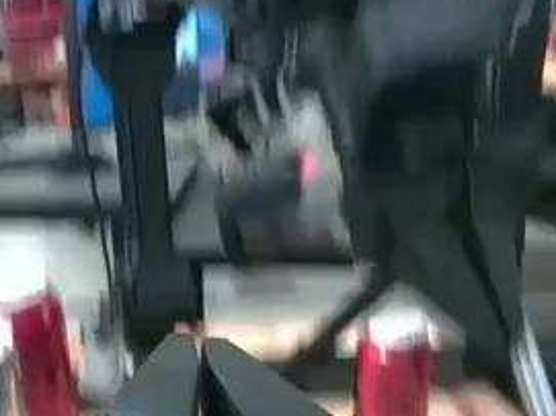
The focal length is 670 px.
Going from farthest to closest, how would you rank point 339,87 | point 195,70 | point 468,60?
point 195,70
point 339,87
point 468,60

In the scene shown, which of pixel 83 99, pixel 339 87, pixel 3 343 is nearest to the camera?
pixel 3 343

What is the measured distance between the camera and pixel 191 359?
0.305 feet

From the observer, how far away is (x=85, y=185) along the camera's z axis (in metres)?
1.037

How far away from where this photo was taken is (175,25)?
61.5 centimetres

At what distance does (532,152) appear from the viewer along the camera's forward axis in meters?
0.295

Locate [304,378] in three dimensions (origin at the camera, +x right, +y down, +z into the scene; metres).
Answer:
(0.026, 0.183, 0.724)

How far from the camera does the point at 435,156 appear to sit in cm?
29.8

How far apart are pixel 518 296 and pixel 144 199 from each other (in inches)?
17.05

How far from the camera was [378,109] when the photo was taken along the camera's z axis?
29.9 cm

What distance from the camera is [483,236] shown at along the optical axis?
0.281 meters

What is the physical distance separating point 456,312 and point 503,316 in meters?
0.017

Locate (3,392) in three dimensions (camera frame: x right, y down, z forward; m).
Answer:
(-0.107, 0.072, 0.242)

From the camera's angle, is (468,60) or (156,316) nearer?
(468,60)

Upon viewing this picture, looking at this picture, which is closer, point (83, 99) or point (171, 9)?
point (171, 9)

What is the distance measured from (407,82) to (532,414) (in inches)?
19.54

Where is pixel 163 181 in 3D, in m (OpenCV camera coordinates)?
(-0.114, -0.027, 0.650)

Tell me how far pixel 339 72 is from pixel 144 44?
0.325m

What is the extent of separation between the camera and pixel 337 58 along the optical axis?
0.335 metres

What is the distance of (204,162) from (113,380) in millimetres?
761

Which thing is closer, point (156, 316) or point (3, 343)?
point (3, 343)

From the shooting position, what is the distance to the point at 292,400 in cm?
8.0

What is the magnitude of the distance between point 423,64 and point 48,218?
81.9 cm
